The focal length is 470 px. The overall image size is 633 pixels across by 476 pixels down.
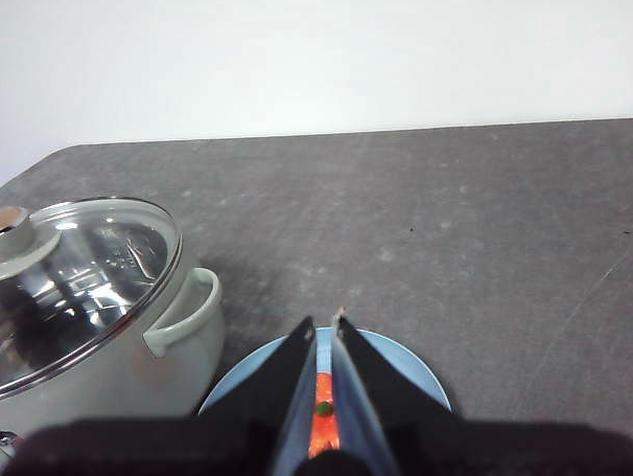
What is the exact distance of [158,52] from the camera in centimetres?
83.2

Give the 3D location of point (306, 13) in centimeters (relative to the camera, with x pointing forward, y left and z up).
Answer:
(72.6, 1.5, 34.5)

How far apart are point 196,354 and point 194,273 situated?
0.207ft

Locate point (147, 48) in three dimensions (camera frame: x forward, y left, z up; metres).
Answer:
(0.832, 0.295, 0.331)

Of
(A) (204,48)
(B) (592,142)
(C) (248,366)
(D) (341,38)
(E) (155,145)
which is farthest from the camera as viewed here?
(E) (155,145)

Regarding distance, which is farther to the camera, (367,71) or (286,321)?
(367,71)

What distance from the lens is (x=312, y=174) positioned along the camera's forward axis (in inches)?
28.24

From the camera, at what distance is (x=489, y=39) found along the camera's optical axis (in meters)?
0.68

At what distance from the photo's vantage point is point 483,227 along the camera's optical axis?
1.770 ft

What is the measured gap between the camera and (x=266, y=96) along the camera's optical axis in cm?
82.8

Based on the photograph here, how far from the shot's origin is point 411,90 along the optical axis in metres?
0.76

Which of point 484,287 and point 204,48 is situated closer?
point 484,287

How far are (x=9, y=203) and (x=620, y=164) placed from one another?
941 mm

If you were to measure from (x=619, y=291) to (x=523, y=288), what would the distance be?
8.1cm

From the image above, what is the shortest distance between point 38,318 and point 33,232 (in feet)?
0.42

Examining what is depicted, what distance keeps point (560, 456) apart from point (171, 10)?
0.87m

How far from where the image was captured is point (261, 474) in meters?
0.06

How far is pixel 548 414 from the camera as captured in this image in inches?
13.82

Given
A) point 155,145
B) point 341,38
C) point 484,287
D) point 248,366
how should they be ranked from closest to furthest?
1. point 248,366
2. point 484,287
3. point 341,38
4. point 155,145

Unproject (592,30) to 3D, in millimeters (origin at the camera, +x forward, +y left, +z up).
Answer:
(638, -377, 283)

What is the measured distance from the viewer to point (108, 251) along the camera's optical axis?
463mm

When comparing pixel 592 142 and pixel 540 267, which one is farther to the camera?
pixel 592 142

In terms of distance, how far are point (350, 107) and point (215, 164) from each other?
249mm
